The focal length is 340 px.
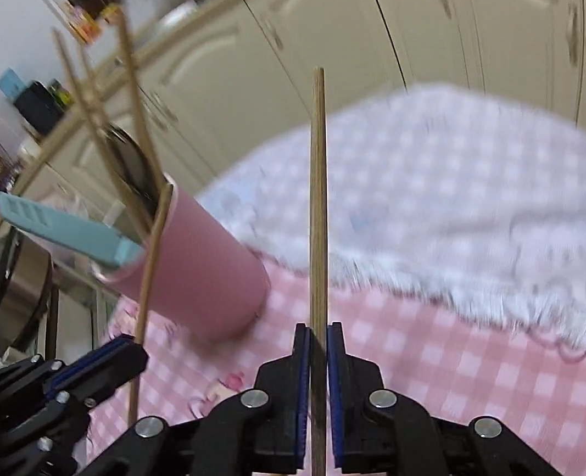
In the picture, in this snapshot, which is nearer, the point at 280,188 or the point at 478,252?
the point at 478,252

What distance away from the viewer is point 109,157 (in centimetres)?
17.9

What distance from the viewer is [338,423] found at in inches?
2.91

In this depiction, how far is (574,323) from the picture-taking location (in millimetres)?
130

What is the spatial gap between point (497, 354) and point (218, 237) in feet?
0.59

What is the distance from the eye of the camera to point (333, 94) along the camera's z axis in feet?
3.93

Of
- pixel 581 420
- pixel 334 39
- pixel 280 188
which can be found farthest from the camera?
pixel 334 39

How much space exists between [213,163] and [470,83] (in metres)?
0.93

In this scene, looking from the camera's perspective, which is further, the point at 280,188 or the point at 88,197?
the point at 88,197

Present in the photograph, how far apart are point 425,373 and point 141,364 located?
5.92 inches

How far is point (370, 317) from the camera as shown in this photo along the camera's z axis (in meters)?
0.20

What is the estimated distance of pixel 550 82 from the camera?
1.808 feet

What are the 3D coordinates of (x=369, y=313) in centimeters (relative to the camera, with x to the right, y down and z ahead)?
(4.7, 4.7, 20.2)

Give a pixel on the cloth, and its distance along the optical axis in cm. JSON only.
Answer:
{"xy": [563, 404], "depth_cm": 11.8}

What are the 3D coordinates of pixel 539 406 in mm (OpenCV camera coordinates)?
(126, 87, 125)

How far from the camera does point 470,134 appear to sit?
0.773ft

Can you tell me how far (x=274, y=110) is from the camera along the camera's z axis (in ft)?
3.81

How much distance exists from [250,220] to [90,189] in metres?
1.06
